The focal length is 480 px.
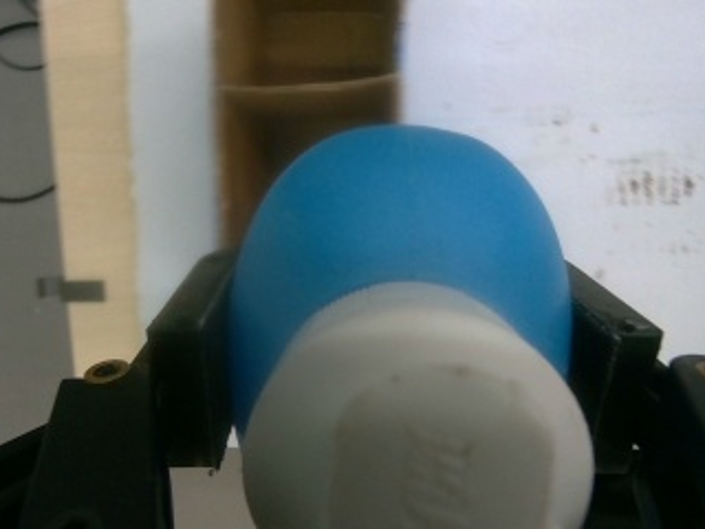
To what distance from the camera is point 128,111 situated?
424 mm

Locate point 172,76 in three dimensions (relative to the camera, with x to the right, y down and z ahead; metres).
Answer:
(-0.159, -0.166, 0.414)

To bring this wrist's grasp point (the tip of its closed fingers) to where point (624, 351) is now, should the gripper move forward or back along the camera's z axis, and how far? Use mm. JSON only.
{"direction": "back", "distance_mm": 37}

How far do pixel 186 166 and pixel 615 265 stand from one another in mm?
390

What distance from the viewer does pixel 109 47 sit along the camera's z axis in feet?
1.370

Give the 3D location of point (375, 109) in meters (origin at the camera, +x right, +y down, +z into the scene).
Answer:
(0.013, -0.090, 0.277)

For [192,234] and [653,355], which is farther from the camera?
[192,234]

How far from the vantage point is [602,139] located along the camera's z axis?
414mm

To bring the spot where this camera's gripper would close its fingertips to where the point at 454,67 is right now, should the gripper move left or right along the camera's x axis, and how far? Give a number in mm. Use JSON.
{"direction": "right", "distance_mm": 82}

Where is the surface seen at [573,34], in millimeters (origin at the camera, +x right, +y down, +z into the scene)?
(184, -192, 404)

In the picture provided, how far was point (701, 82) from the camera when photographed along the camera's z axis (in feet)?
1.343

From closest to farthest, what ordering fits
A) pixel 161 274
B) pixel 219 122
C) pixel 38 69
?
pixel 219 122 → pixel 161 274 → pixel 38 69

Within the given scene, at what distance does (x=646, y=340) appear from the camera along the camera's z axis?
0.251 ft

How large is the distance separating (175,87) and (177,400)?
0.405 meters

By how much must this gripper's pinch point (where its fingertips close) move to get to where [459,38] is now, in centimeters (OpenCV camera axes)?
(8.5, -19.7, 29.0)

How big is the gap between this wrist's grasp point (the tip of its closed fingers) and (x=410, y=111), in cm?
33.0

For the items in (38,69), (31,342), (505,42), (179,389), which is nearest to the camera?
(179,389)

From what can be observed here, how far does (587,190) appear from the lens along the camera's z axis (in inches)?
16.51

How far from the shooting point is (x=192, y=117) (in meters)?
0.418

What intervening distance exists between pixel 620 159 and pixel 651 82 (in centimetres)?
6.7

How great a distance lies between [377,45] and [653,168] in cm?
25.7

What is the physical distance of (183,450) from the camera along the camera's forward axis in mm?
77

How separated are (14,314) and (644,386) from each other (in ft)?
4.336

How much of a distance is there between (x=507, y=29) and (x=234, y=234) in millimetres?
296

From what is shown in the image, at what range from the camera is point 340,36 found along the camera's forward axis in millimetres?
400

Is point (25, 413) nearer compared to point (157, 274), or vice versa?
point (157, 274)
